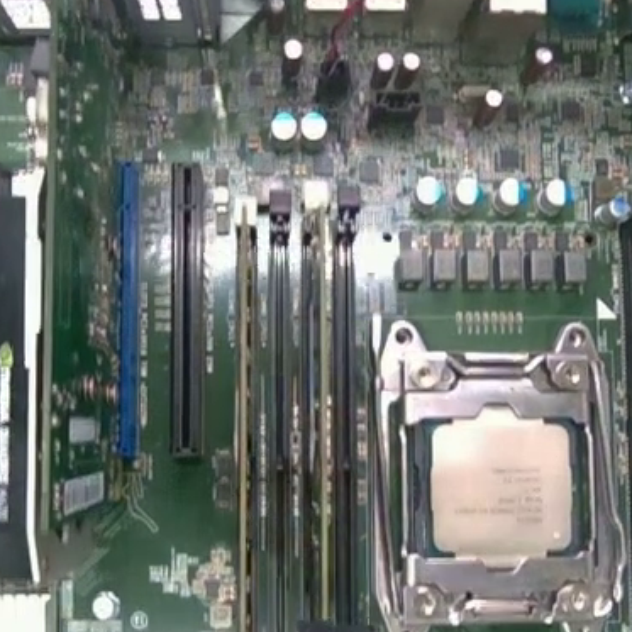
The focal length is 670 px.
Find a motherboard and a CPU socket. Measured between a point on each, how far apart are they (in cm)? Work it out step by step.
Motherboard: at (348, 310), depth ≈ 21.1 cm
CPU socket: at (497, 527), depth ≈ 20.4 cm
Gap across the image ≈ 8.0 cm
Depth gap = 21.1 − 20.4 = 0.7 cm
Distance = √(gap across the image² + depth gap²) = √(8.0² + 0.7²) = 8.0 cm
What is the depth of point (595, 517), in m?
0.209
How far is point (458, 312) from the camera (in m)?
0.214
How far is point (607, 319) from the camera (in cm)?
21.6
